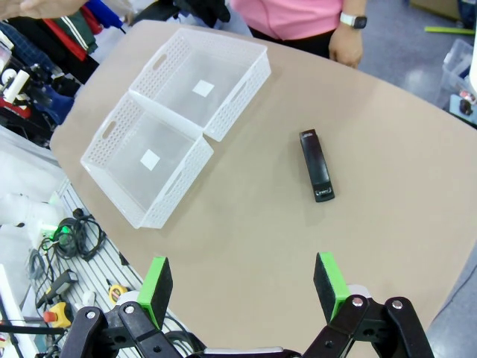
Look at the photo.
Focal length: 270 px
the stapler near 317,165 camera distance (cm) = 41.2
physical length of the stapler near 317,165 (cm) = 11.9
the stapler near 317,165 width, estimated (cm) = 3.0
